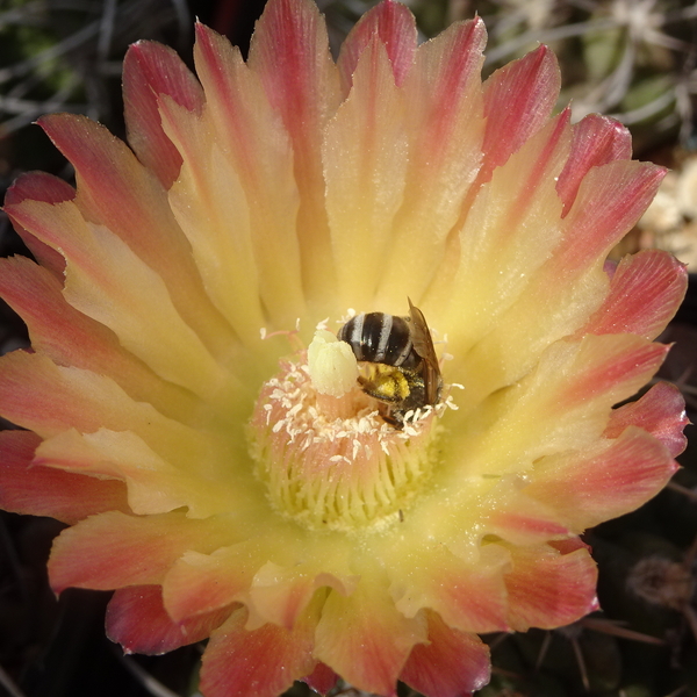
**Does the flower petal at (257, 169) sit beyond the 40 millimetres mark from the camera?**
yes

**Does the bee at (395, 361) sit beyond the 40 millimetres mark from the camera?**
yes

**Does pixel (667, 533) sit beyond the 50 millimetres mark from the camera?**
yes

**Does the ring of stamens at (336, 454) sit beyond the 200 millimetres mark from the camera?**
no

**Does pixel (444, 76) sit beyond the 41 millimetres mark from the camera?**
yes

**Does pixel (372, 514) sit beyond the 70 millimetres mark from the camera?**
yes

